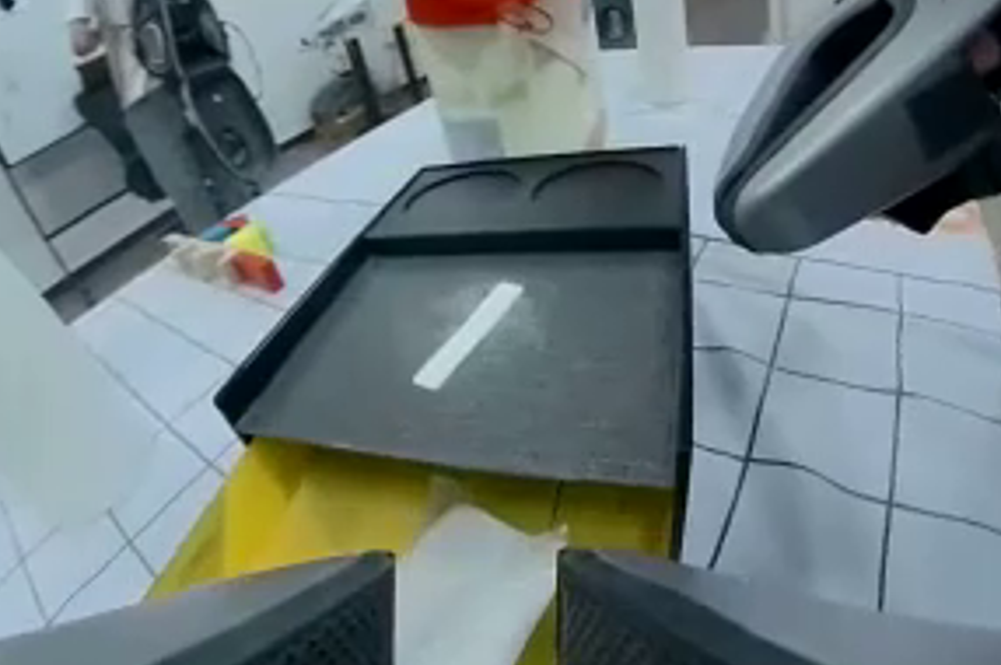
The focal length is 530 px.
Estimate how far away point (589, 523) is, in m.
0.22
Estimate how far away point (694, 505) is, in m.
0.22
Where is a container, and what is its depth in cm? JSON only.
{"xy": [505, 33], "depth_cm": 43.2}
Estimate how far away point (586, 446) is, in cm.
18.4
